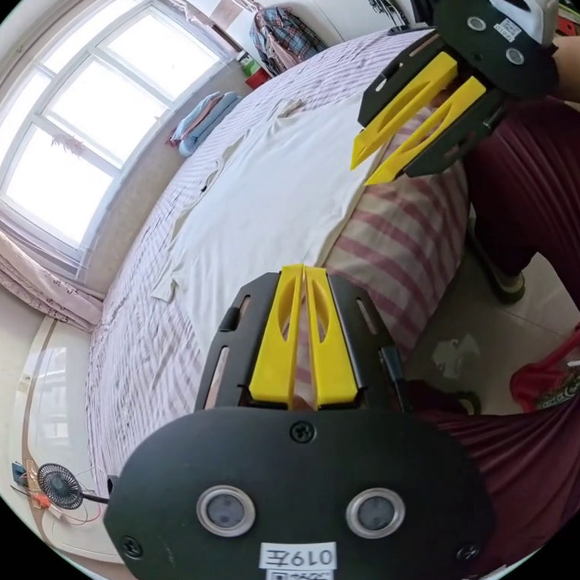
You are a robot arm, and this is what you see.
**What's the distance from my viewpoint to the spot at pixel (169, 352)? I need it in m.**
0.452 m.

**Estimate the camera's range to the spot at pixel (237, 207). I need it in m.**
0.449 m.

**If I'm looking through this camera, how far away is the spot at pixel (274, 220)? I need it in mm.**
330 mm.

